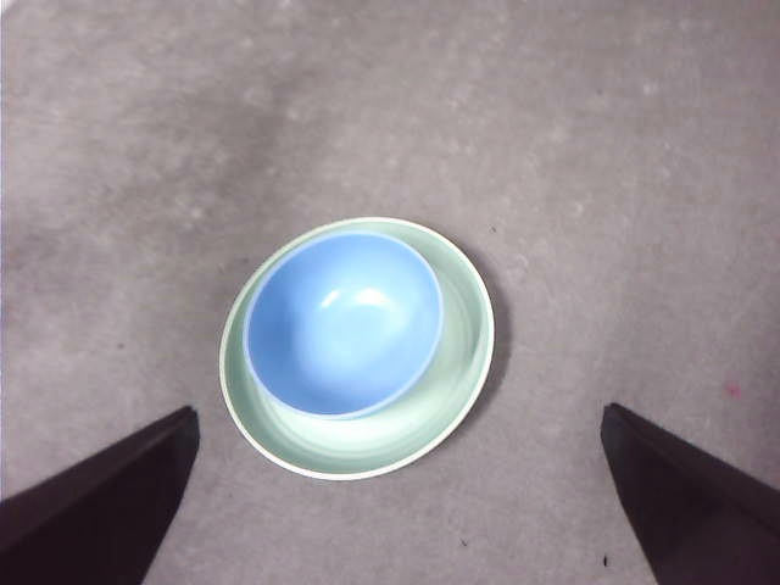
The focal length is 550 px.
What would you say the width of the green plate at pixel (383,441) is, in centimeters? 19.7 cm
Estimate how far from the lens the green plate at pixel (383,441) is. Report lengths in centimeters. 37.5 cm
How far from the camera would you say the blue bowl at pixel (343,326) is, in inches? 16.7 in
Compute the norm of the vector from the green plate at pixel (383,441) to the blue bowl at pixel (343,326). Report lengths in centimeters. 9.6 cm
